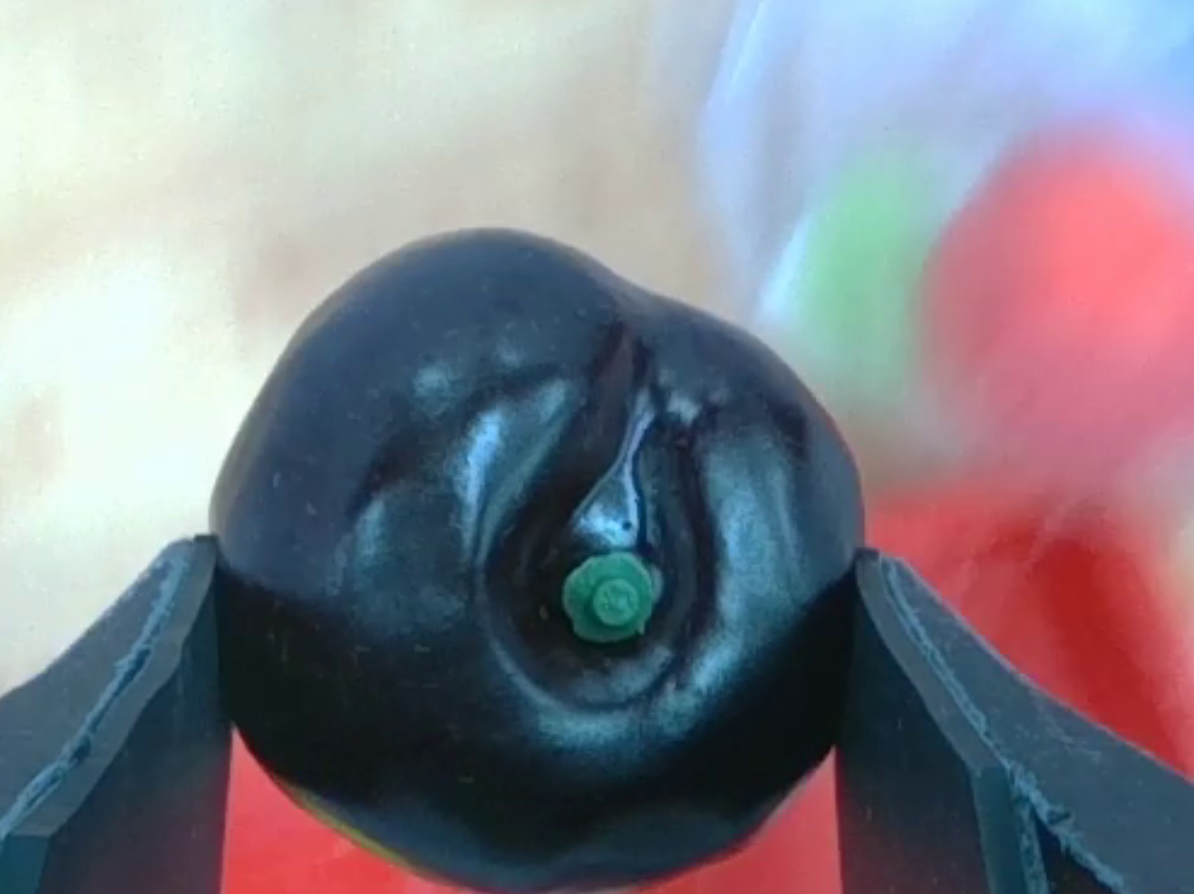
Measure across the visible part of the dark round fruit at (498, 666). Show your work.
Real span ≈ 5.9 cm
Endpoints: (405, 864), (671, 301)
Apparent span = sqrt((671 - 405)^2 + (864 - 301)^2) = 623 px
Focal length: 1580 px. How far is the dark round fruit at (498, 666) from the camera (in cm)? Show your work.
Depth = focal length * real span / apparent span = 1580 * 5.9 / 623 = 15.0 cm
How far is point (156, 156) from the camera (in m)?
0.53
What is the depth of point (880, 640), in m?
0.12
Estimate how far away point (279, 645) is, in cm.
13.8
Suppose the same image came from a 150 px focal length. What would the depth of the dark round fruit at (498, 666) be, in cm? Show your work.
Depth = focal length * real span / apparent span = 150 * 5.9 / 623 = 1.4 cm
